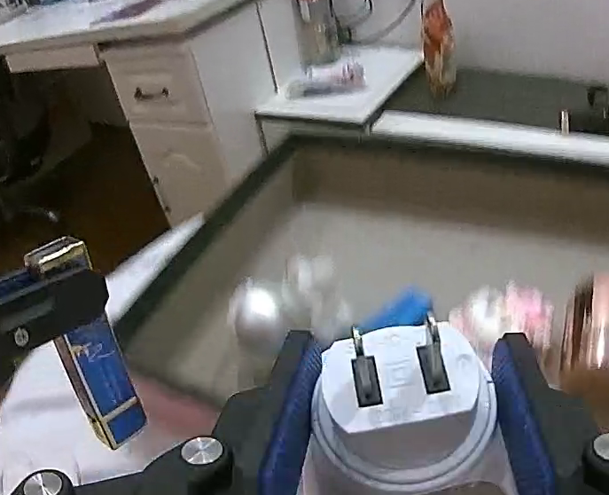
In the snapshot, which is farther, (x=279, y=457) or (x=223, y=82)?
(x=223, y=82)

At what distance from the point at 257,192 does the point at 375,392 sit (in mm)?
308

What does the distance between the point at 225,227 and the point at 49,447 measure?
7.52 inches

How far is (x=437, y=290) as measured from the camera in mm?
337

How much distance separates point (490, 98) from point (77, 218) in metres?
1.542

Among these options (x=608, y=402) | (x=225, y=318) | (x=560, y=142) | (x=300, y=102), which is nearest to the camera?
(x=608, y=402)

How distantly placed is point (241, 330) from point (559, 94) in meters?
1.109

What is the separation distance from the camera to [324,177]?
437mm

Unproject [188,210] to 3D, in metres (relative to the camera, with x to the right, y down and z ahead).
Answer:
(-0.313, -0.095, 1.446)

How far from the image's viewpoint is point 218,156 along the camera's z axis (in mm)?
1246

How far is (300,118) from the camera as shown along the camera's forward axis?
1.227 meters

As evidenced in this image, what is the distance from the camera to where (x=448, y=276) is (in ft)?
1.128

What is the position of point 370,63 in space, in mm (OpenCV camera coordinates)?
(161, -476, 1356)

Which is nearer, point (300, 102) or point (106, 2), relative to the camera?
point (300, 102)

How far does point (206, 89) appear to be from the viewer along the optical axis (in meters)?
1.152

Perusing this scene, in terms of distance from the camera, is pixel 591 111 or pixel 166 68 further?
pixel 166 68

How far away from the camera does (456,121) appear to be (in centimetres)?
111.8

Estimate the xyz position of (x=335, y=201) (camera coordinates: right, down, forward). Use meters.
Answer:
(0.024, -0.036, 0.431)

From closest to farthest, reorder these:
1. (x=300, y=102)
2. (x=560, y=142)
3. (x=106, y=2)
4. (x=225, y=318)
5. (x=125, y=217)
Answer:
(x=225, y=318) → (x=560, y=142) → (x=300, y=102) → (x=106, y=2) → (x=125, y=217)

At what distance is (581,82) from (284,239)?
42.95 inches

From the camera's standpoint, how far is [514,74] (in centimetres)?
125.2

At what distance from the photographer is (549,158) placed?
33.6 cm

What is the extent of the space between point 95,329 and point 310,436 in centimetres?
12.2
